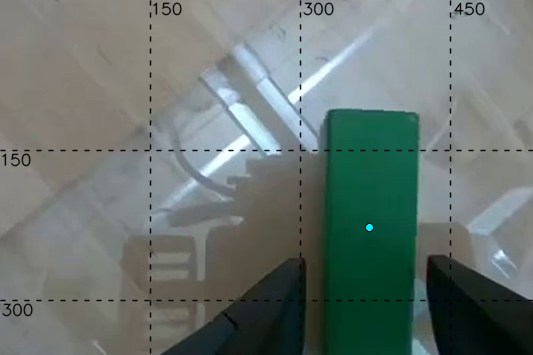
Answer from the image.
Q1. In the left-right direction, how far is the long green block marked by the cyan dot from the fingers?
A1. right: 1 mm

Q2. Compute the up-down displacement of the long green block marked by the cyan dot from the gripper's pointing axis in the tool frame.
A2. up: 10 mm

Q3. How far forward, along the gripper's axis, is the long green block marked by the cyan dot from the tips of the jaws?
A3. 6 mm

